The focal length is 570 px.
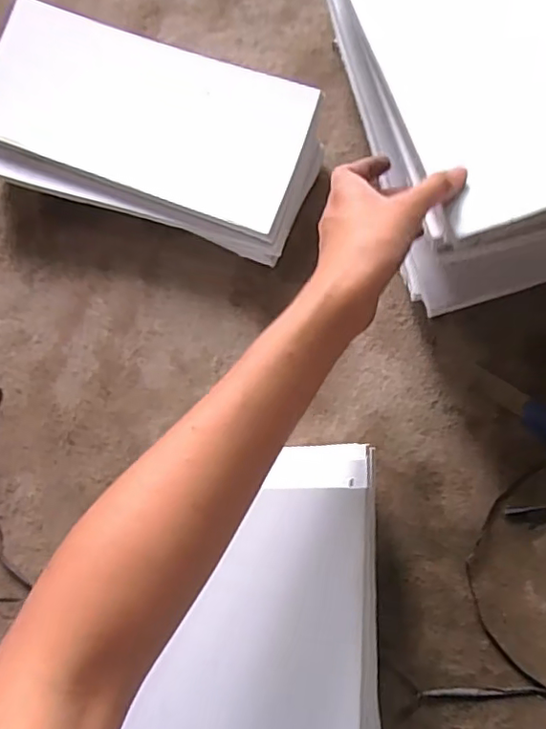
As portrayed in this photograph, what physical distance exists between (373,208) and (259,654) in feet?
0.907

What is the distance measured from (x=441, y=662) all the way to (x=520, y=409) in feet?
0.677

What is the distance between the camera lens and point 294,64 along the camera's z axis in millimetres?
542

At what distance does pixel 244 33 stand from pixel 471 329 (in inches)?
13.13

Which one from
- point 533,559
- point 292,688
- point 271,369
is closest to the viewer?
point 271,369

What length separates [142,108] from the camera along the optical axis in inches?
20.06

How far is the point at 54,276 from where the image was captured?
54.3 cm

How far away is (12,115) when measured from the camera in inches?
20.56

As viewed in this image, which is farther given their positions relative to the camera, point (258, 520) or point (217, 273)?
point (217, 273)

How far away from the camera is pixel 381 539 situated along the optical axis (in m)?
0.438

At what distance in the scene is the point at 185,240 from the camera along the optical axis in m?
0.517

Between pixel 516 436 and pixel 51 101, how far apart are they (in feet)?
1.533

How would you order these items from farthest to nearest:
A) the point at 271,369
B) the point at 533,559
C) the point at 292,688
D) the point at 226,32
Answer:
the point at 226,32 → the point at 533,559 → the point at 292,688 → the point at 271,369

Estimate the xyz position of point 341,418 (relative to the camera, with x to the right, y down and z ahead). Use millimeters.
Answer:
(57, 46, 466)

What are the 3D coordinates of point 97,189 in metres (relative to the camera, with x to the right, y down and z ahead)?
(-0.144, -0.139, 0.506)

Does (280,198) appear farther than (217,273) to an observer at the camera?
No

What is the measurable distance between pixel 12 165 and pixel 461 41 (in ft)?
1.186

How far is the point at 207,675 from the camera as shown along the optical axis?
0.347 meters

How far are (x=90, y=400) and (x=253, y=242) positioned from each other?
19.7cm

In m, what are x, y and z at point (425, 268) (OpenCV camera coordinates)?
(0.110, -0.066, 0.417)

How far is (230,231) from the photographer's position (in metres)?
0.483

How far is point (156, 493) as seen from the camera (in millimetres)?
235

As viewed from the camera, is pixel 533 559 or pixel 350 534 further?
pixel 533 559
